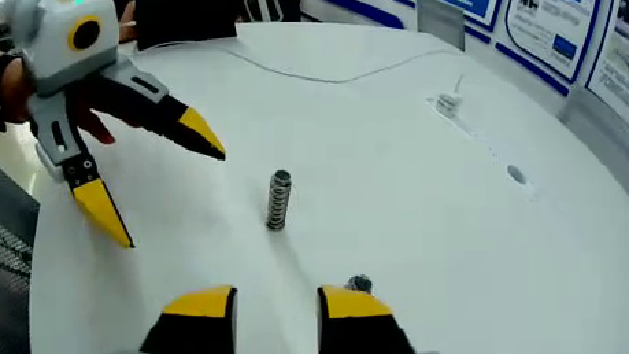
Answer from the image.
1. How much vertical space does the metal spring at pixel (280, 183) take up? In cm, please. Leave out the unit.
5.7
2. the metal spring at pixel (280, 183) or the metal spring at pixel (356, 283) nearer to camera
metal spring at pixel (356, 283)
